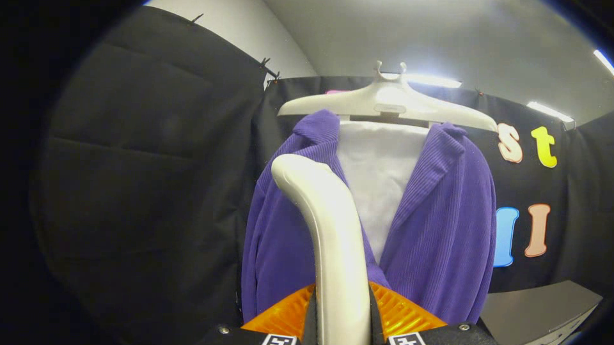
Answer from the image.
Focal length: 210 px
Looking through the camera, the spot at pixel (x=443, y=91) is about 82.4 cm away.
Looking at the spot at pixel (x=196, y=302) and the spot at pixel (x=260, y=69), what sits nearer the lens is the spot at pixel (x=196, y=302).
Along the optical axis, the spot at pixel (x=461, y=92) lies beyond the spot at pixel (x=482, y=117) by 54.4 cm.
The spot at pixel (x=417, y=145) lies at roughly 25.2 cm from the camera.
